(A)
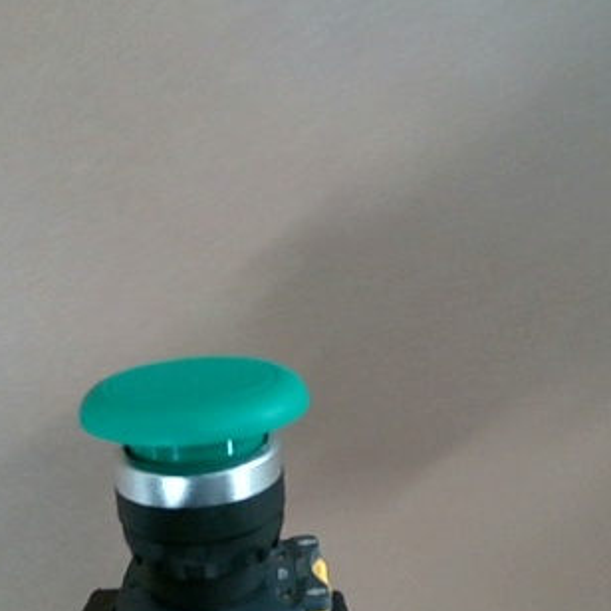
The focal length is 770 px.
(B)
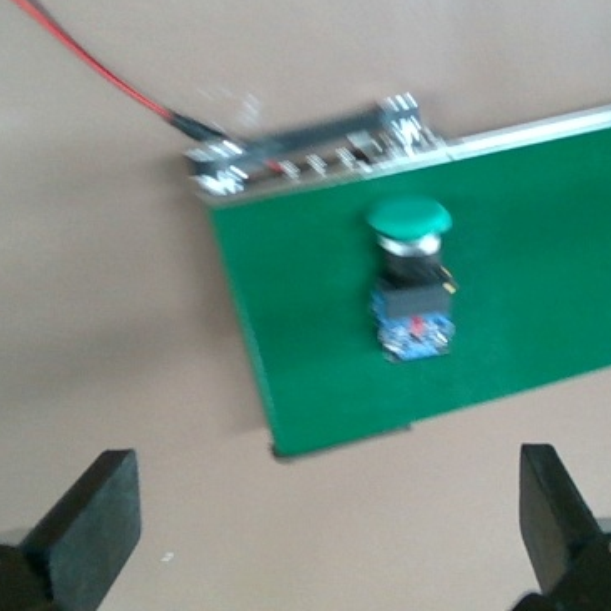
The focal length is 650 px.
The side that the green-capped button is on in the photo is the right.
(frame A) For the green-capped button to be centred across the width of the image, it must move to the right.
